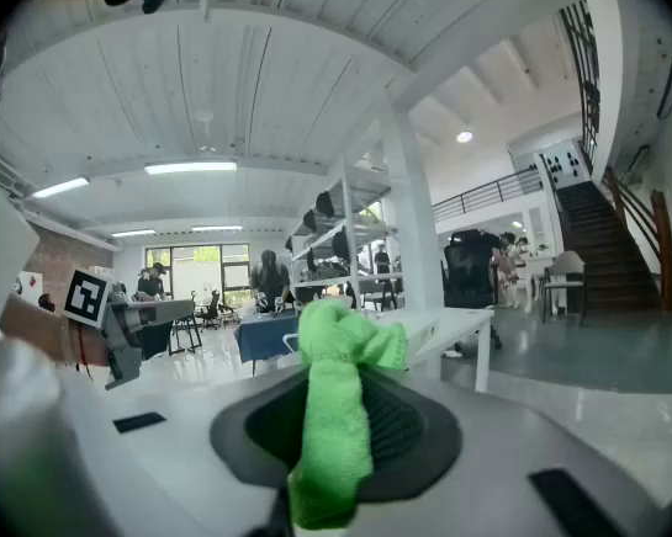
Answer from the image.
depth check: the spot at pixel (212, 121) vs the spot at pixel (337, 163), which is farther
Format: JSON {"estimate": "spot at pixel (337, 163)"}
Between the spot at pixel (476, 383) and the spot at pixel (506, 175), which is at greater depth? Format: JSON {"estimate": "spot at pixel (506, 175)"}
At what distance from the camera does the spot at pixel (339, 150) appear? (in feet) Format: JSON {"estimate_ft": 7.5}
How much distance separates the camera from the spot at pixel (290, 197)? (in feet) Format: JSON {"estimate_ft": 12.1}
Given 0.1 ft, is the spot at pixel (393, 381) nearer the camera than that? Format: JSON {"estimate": false}
